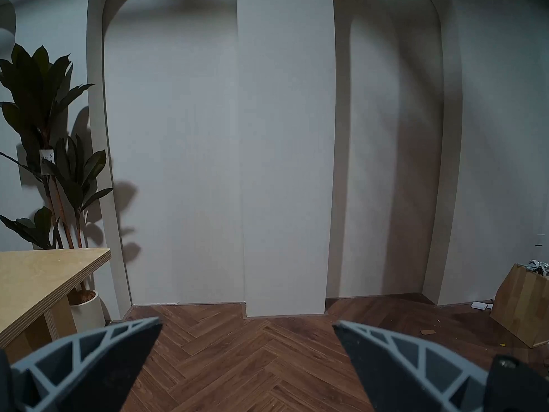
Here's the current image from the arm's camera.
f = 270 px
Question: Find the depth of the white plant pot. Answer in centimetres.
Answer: 145.4

